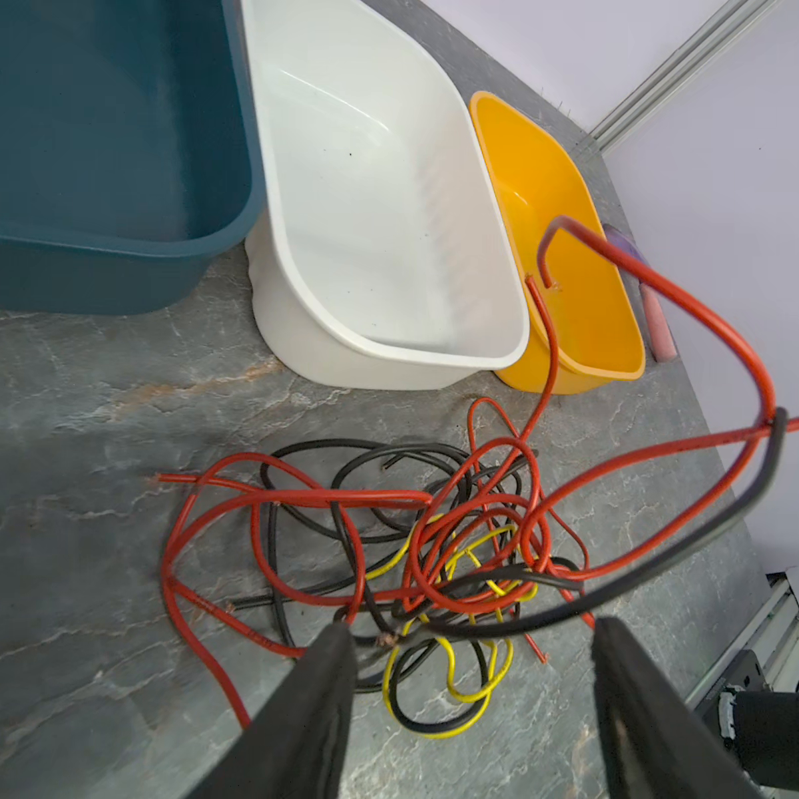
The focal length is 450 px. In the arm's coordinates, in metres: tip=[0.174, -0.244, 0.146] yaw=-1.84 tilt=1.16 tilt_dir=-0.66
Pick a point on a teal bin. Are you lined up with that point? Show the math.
Teal bin: pixel (41, 159)
Spot straight below the gripper: (239, 671)
Error right in the picture ≈ -0.128 m
Error up in the picture ≈ 0.179 m
Picture right, in the arm's axes = (cos(yaw), sin(yaw)) = (cos(-1.84), sin(-1.84)) = (-0.266, -0.964)
Picture up, in the arm's axes = (-sin(yaw), cos(yaw)) = (0.964, -0.266)
Move = error right × picture right + error up × picture up = -0.128 × (-0.266, -0.964) + 0.179 × (0.964, -0.266) = (0.207, 0.076) m
Goal = tip + move = (0.174, -0.244) + (0.207, 0.076) = (0.381, -0.168) m
Distance to move = √(0.207² + 0.076²) = 0.221 m
Lined up (within 0.02 m)? 0.221 ≥ 0.02, so no
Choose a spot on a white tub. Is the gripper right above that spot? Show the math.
White tub: pixel (387, 295)
Spot straight below the gripper: (239, 671)
Error right in the picture ≈ 0.045 m
Error up in the picture ≈ 0.206 m
Picture right, in the arm's axes = (cos(yaw), sin(yaw)) = (cos(-1.84), sin(-1.84)) = (-0.266, -0.964)
Picture up, in the arm's axes = (-sin(yaw), cos(yaw)) = (0.964, -0.266)
Move = error right × picture right + error up × picture up = 0.045 × (-0.266, -0.964) + 0.206 × (0.964, -0.266) = (0.187, -0.098) m
Goal = tip + move = (0.174, -0.244) + (0.187, -0.098) = (0.361, -0.342) m
Distance to move = √(0.187² + (-0.098)²) = 0.211 m
Lined up (within 0.02 m)? 0.211 ≥ 0.02, so no
